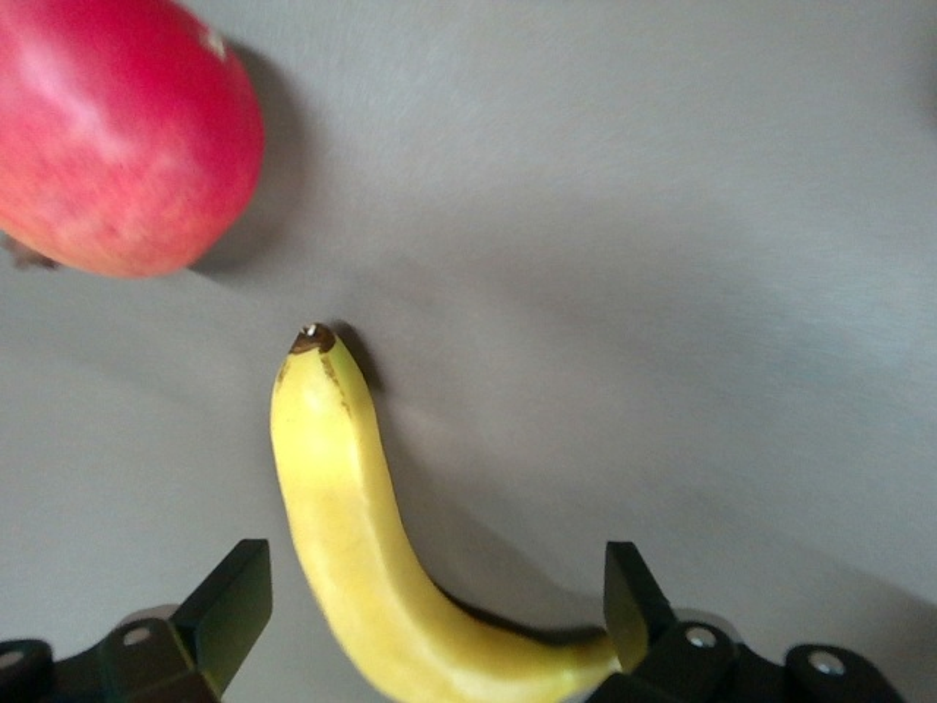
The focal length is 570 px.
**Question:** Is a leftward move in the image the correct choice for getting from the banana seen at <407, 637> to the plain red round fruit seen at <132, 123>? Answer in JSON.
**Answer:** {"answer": "yes"}

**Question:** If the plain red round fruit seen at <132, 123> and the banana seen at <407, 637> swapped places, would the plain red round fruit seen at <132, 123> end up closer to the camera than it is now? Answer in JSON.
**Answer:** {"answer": "no"}

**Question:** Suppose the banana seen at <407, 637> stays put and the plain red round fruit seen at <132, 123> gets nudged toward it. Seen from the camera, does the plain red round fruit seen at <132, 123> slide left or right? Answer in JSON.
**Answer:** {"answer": "right"}

